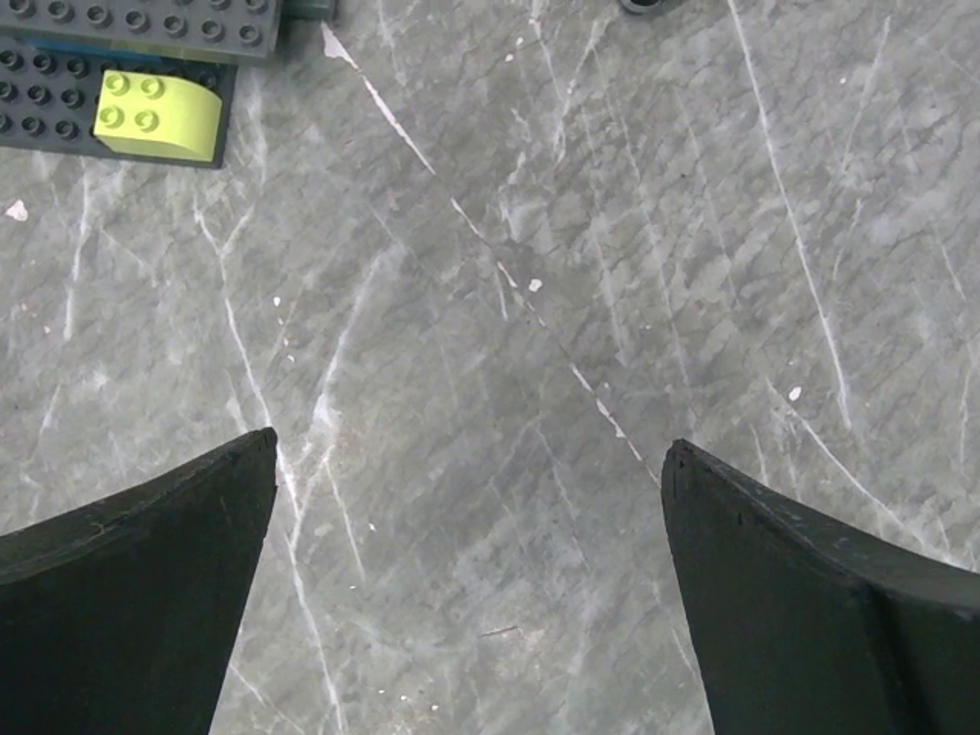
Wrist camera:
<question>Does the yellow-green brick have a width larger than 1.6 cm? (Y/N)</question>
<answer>Y</answer>
